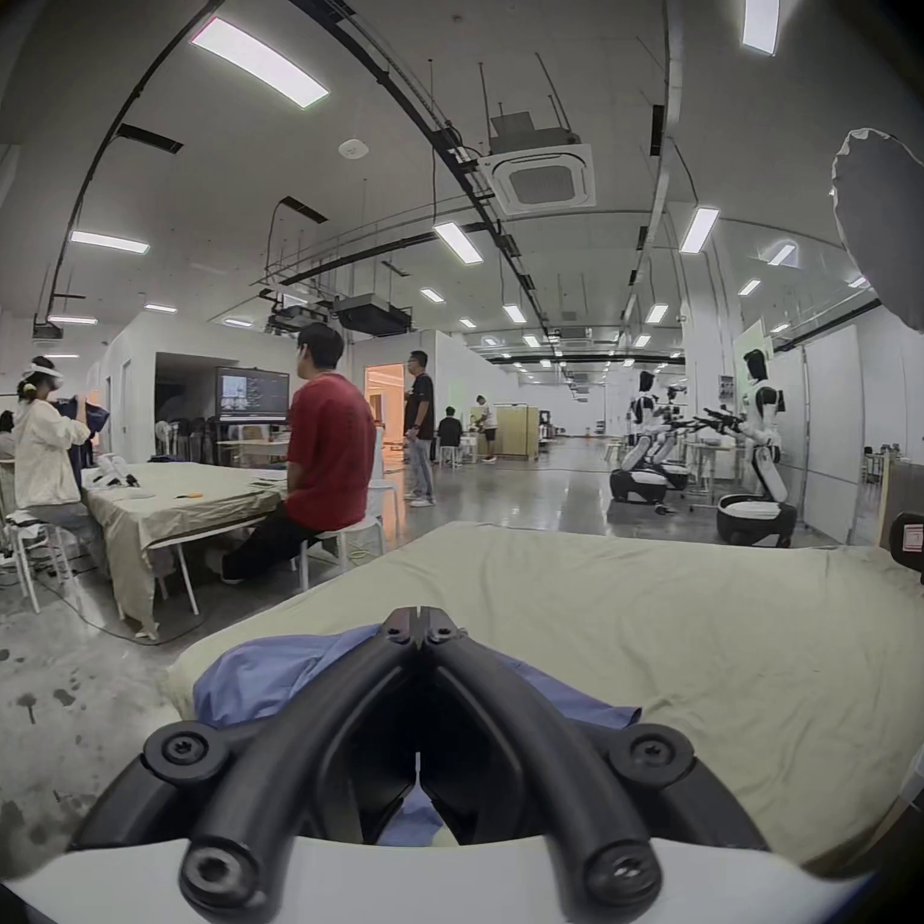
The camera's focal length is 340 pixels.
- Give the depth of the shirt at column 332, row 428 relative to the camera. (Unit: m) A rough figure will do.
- About 1.24 metres.
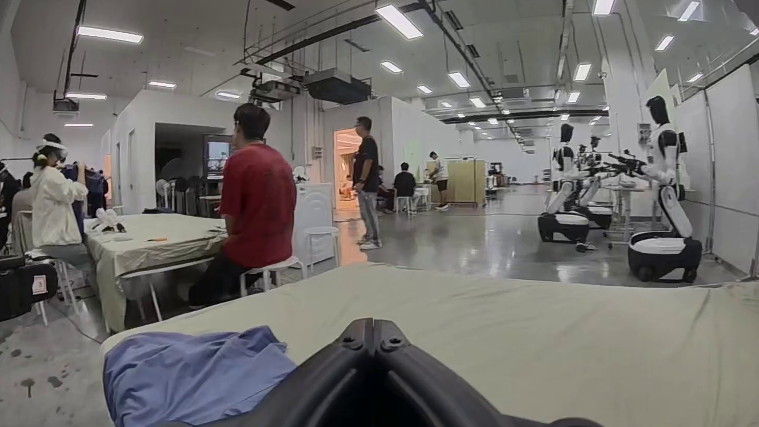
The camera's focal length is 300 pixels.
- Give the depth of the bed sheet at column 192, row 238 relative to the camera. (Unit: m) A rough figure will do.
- About 1.53 metres.
